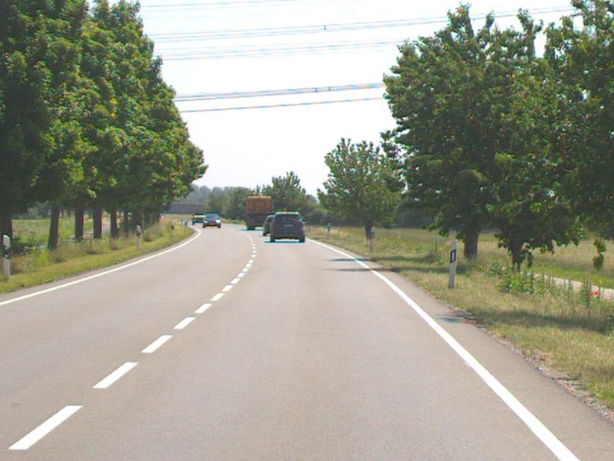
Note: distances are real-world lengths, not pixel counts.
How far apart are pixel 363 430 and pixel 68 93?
1928 inches

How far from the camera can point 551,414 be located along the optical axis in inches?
785

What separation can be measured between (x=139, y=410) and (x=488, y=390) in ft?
12.8

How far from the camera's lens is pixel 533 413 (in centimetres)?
1996

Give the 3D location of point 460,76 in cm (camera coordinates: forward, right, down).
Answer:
(7530, 443, -441)

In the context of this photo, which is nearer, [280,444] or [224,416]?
[280,444]

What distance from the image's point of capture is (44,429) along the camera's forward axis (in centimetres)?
1825

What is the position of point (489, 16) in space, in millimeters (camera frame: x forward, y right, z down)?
(75729, 5271, -6146)

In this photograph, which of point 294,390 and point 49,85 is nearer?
point 294,390

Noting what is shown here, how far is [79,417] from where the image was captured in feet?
62.5

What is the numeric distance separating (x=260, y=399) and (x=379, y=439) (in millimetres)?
3676

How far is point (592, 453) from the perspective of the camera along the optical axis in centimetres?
1661

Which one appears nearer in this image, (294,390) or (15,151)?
(294,390)

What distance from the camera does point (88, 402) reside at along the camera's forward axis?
68.2 feet

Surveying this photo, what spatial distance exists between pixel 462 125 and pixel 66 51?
13.7 metres

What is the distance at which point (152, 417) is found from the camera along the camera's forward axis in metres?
19.2

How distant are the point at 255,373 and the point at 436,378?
5.55 feet

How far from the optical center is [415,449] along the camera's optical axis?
1698 centimetres

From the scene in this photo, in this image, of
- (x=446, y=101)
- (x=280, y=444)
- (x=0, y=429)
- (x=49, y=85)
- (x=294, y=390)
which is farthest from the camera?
(x=446, y=101)

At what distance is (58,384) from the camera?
74.8 feet

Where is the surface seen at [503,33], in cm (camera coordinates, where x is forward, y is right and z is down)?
(7605, 572, -570)

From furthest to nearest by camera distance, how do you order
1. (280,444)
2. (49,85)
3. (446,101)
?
(446,101) → (49,85) → (280,444)

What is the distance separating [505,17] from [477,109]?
3390 mm
